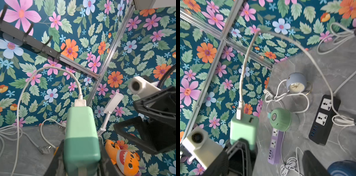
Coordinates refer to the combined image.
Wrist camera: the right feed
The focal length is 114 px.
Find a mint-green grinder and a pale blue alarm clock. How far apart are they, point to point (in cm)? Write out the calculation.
Mint-green grinder: pixel (280, 119), depth ≈ 44.2 cm
Pale blue alarm clock: pixel (296, 82), depth ≈ 46.8 cm
Difference across the image ≈ 15.3 cm
Depth difference = 46.8 − 44.2 = 2.6 cm
Total distance = √(difference across the image² + depth difference²) = √(15.3² + 2.6²) = 15.5 cm
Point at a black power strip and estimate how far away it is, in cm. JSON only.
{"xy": [324, 119], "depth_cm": 37.8}
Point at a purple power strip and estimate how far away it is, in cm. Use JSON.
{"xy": [275, 146], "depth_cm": 53.0}
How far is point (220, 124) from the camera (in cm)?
75.5
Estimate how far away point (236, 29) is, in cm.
65.1
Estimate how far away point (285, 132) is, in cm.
54.7
